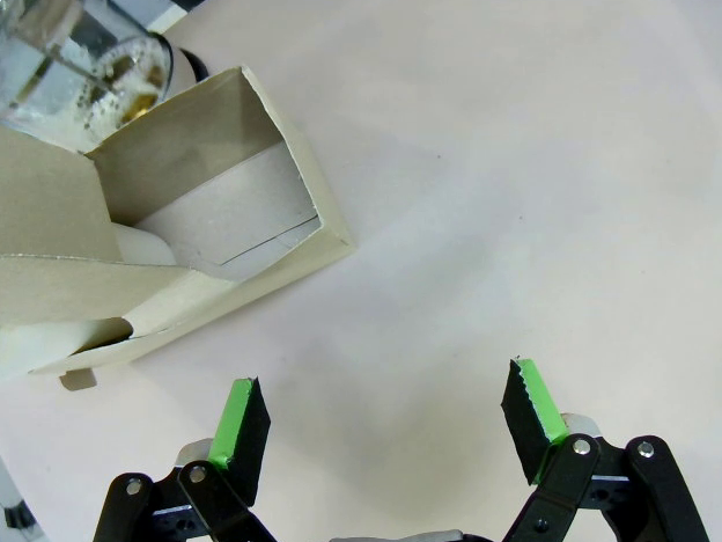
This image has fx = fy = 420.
The surface at column 235, row 477 is at a depth of 94 mm.
From the viewpoint of this photo, the surface at column 280, row 499 is 232 mm away.
Straight-line distance, the surface at column 280, row 499 to the surface at column 646, row 59: 385 mm.
The range from the camera to the surface at column 646, row 59 is 221 mm.
